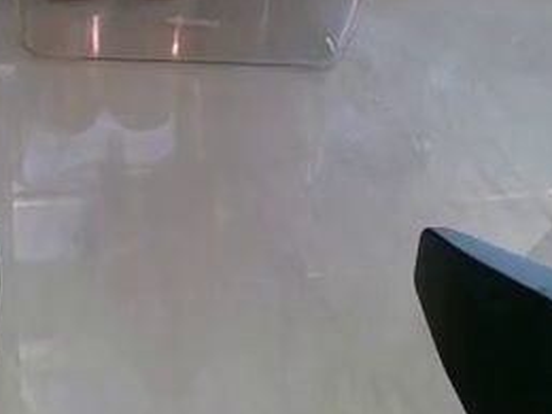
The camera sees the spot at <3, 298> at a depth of 30 cm.
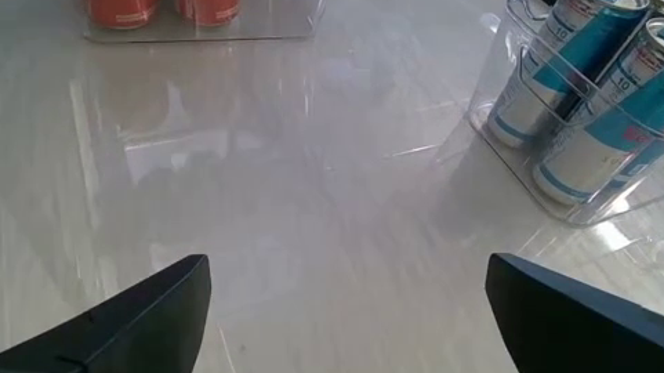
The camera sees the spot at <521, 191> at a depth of 37 cm.
